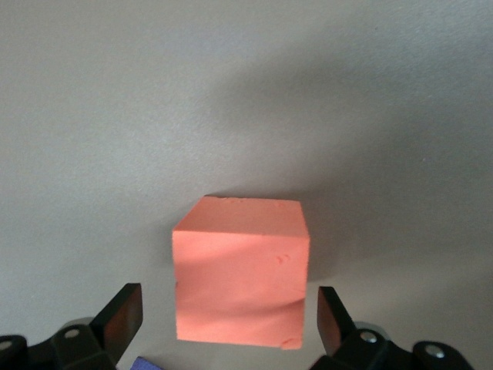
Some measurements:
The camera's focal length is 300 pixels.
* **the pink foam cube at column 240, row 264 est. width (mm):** 60
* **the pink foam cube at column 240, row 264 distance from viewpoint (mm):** 135
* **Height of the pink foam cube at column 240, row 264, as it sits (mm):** 61
